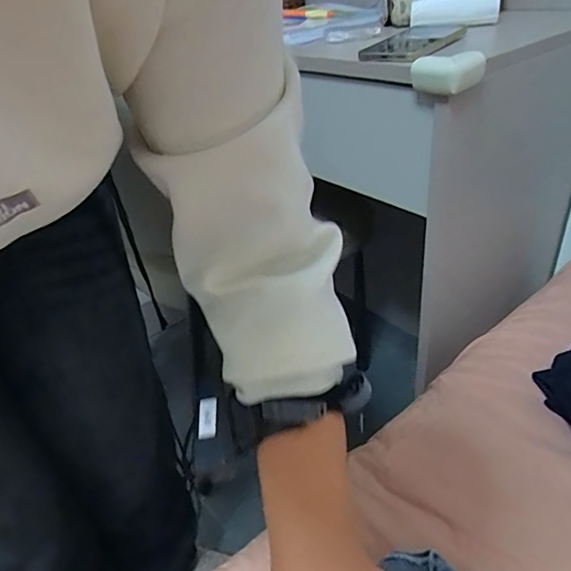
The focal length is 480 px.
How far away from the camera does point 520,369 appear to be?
1.864 feet

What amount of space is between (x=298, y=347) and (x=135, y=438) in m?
0.31

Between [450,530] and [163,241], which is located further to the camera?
[163,241]

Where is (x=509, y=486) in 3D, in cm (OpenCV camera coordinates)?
(21.1, 18.9, 45.0)

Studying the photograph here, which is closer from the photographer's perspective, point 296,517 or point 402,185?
point 296,517

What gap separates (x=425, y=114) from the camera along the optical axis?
0.53 meters

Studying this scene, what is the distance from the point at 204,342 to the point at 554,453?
0.57m

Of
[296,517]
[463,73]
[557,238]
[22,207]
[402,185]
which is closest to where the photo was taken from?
[22,207]

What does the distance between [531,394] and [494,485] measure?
5.33 inches

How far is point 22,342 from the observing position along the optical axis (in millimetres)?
432

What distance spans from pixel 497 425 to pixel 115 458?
1.358 feet

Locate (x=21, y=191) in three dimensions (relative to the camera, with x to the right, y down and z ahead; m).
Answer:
(-0.120, -0.043, 0.218)

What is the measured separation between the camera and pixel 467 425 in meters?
0.52

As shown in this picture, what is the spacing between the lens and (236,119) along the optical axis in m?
0.27

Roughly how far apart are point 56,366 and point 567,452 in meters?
0.50

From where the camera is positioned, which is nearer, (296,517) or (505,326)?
(296,517)

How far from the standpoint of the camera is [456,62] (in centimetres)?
46.8

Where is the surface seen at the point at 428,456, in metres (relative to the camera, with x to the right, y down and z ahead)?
(0.148, 0.177, 0.496)

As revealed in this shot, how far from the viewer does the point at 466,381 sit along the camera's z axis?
57.3cm

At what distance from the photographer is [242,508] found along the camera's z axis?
3.140 ft

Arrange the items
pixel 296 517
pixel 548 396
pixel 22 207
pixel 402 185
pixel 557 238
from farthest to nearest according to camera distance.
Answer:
pixel 557 238
pixel 402 185
pixel 548 396
pixel 296 517
pixel 22 207

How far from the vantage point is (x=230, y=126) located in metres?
0.28

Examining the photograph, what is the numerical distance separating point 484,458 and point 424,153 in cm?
34.2
